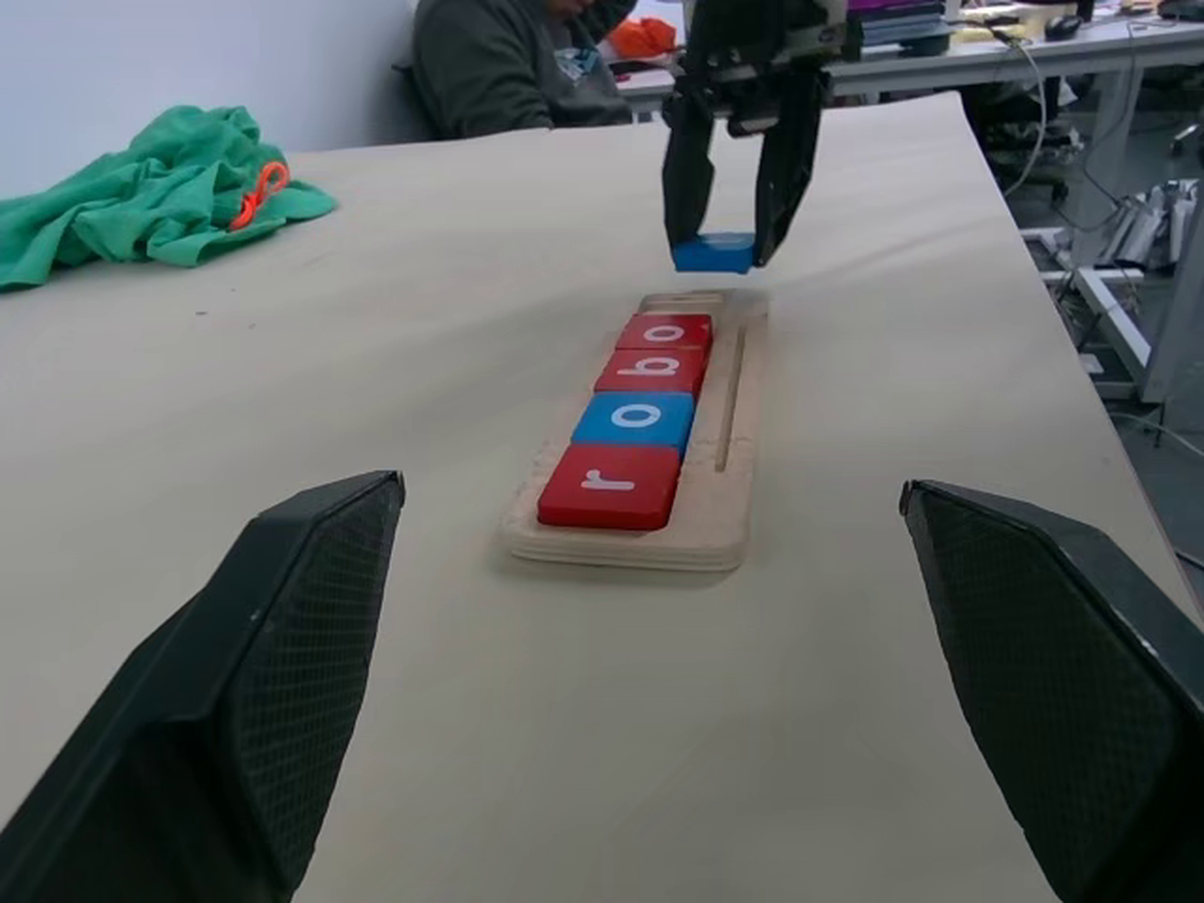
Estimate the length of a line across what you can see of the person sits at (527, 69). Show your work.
Physical size ~ 27.5 cm
Endpoints: (411, 69), (608, 69)
Apparent size = 608 - 411 = 197 px
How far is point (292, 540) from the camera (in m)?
0.071
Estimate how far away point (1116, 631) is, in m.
0.063
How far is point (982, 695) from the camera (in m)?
0.083
